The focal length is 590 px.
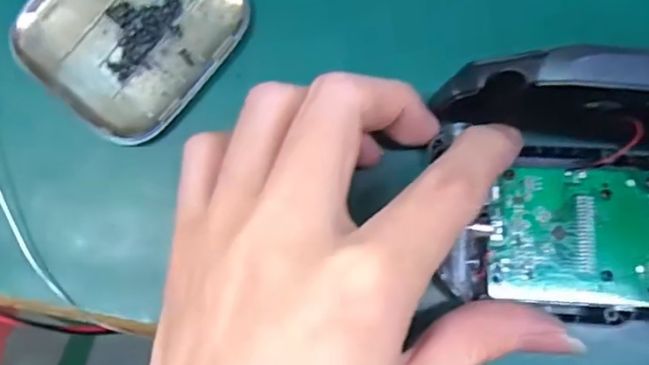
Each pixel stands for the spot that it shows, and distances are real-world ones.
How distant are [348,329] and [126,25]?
0.142 m

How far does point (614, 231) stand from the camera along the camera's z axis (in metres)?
0.200

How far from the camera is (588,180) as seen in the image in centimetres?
20.2

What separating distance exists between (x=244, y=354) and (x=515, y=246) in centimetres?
10.1

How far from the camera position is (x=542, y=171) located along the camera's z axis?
20.2cm

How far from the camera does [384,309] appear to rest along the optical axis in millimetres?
135

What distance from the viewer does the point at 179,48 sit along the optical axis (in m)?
0.213

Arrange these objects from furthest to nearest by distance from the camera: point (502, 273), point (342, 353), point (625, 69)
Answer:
1. point (502, 273)
2. point (625, 69)
3. point (342, 353)

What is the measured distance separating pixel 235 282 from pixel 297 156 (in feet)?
0.123

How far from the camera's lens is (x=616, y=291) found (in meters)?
0.197

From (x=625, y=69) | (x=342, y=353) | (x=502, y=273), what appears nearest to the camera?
(x=342, y=353)

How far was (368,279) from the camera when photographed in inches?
5.25

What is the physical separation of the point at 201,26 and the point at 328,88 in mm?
74

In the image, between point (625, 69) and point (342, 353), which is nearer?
point (342, 353)

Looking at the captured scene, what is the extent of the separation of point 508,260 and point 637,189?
0.159 feet

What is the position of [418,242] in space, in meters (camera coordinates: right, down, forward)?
(0.022, 0.015, 0.146)

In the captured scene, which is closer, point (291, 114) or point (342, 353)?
point (342, 353)

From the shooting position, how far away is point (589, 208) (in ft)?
0.658

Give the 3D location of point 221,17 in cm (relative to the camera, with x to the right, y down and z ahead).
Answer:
(-3.8, -6.0, 21.4)

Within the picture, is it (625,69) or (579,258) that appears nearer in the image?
(625,69)

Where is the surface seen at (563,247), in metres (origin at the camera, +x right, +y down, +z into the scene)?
(0.077, 0.021, 0.198)

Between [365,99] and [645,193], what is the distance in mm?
103

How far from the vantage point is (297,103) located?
0.554 ft
